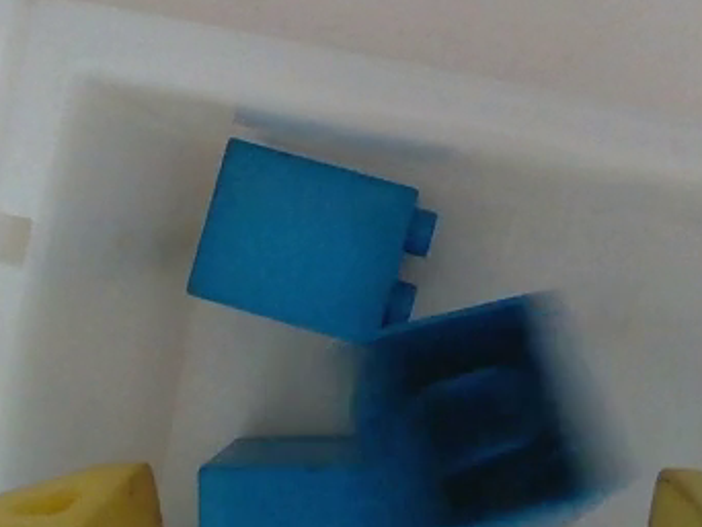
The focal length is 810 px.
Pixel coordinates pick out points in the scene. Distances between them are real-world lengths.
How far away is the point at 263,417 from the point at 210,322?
0.083 feet

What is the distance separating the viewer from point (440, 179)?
0.605 ft

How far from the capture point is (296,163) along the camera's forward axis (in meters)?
0.152

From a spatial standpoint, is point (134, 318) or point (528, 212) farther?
point (528, 212)

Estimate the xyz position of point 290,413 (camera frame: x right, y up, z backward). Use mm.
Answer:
(-14, -34, -190)

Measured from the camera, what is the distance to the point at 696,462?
18.1 centimetres

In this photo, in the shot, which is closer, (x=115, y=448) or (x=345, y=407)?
(x=115, y=448)

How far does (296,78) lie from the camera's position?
110mm

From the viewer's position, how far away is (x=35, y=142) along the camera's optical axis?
115 mm

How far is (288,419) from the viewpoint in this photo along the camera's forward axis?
0.624 ft

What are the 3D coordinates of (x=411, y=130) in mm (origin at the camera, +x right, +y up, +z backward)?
(8, 18, -110)

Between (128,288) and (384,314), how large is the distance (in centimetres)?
4.8

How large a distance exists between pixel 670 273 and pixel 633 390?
0.092ft

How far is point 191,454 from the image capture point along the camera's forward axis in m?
0.193

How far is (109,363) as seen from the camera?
147 mm

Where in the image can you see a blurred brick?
(489,423)

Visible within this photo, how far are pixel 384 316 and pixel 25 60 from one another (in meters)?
0.078

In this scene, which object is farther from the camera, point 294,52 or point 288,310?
point 288,310
